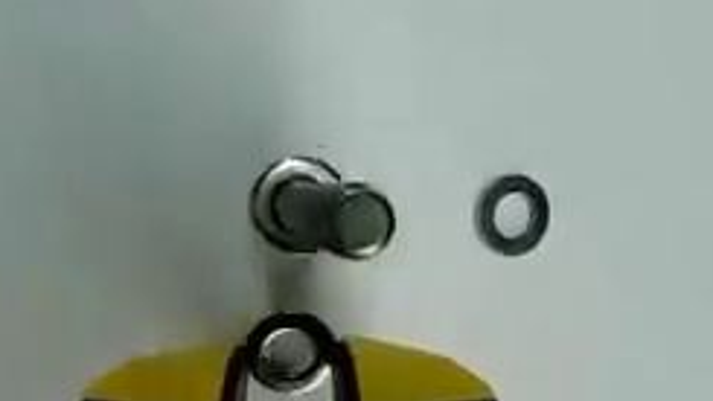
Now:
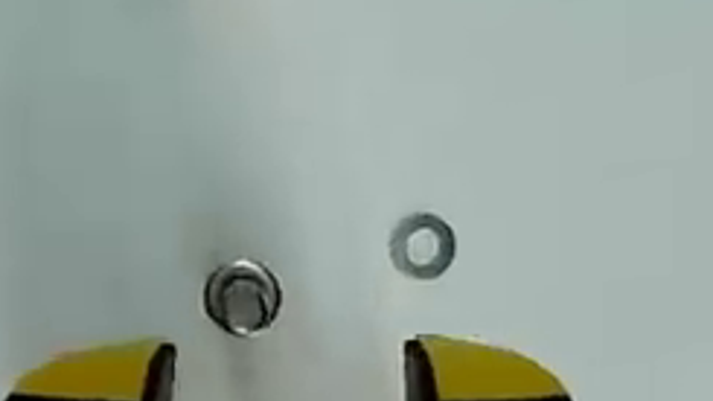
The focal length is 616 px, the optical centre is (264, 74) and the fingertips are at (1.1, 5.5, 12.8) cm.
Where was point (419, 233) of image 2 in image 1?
[509, 197]
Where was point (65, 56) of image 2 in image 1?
out of view
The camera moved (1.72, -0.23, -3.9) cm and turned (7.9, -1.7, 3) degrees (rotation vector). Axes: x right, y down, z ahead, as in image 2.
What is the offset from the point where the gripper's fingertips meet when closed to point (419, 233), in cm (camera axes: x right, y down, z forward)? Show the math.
In image 1: (509, 197)
Lens distortion: large, but it mostly cancels out here
With the camera's turn undone = (509, 197) rotated by (-7.9, 1.7, -3) degrees = (549, 276)
Disparity in x = 549 − 419 = 130 px
Pixels from centre = 549 − 264 = 285 px
Depth = (focal length × move right − pixels from centre × move ahead) / disparity = (616 × 1.72 − 285 × (-3.9)) / 130 = (1059.52 − (-1111.5)) / 130 = 2171.02 / 130 = 16.7 cm
Right of the camera ≈ 4.4 cm
Down from the camera ≈ 4.5 cm
Offset = (right, down, depth) − fingertips = (4.4, 4.5, 16.7) − (1.1, 5.5, 12.8) = (3.3, -1.0, 3.9) cm
Would the fingertips close on that exact spot? no
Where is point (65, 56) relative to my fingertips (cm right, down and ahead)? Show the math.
In image 1: out of view, so can't triangulate
Depth ≈ 18.1 cm
Right of the camera ≈ -6.1 cm
Down from the camera ≈ -0.6 cm
Offset = (right, down, depth) − fingertips = (-6.1, -0.6, 18.1) − (1.1, 5.5, 12.8) = (-7.2, -6.1, 5.3) cm
Would the fingertips close on that exact spot? no
